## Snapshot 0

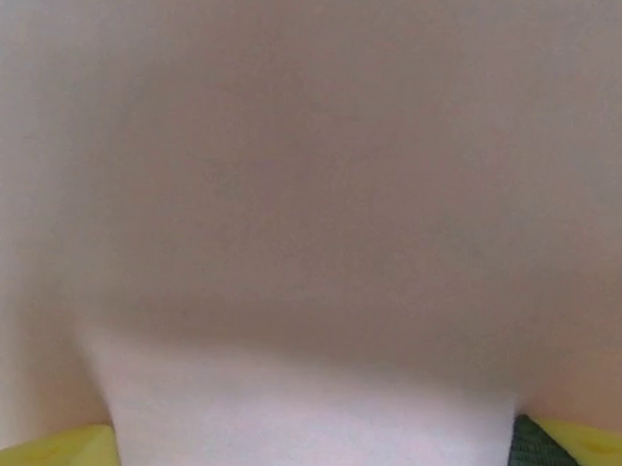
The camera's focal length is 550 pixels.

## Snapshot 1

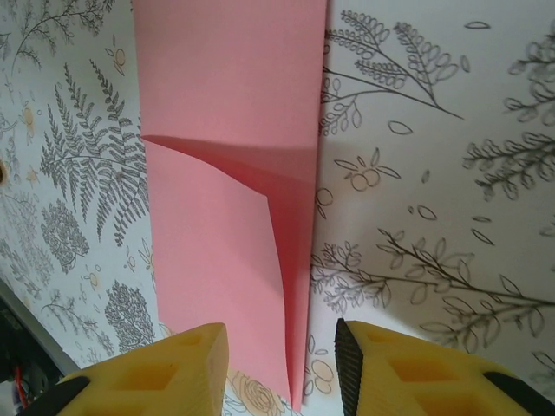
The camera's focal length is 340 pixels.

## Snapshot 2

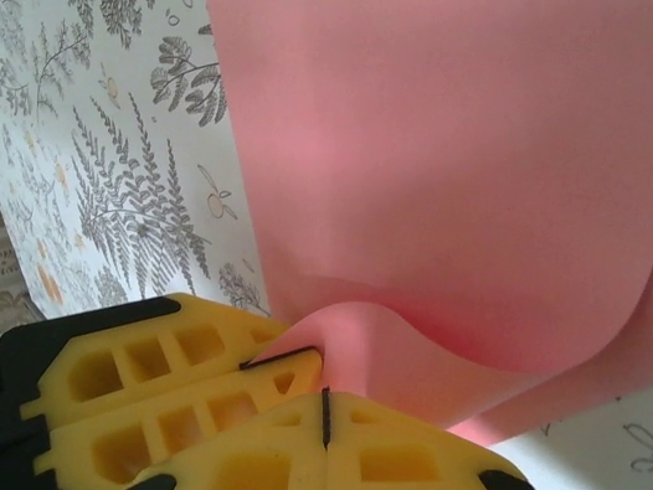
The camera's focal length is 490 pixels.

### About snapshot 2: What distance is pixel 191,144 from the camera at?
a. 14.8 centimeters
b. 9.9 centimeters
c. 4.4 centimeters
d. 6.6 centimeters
a.

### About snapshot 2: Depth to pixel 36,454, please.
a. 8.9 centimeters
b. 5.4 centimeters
a.

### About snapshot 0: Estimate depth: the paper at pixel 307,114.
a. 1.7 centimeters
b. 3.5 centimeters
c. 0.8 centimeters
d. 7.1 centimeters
d.

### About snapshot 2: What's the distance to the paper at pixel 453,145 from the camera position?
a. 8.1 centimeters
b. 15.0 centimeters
a.

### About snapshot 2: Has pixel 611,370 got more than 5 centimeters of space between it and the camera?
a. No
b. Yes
b.

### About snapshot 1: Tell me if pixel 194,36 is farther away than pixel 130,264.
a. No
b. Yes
a.

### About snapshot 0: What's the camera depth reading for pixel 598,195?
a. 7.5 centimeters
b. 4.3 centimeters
a.

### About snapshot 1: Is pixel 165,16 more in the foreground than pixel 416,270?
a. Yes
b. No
b.

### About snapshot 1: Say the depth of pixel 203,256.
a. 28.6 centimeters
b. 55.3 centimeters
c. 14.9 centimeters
c.

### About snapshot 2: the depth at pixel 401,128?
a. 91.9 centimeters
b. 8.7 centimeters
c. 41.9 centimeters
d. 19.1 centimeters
b.

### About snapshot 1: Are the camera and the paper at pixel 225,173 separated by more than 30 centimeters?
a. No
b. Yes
a.

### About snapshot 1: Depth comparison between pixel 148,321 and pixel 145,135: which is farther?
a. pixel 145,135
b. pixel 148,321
b.

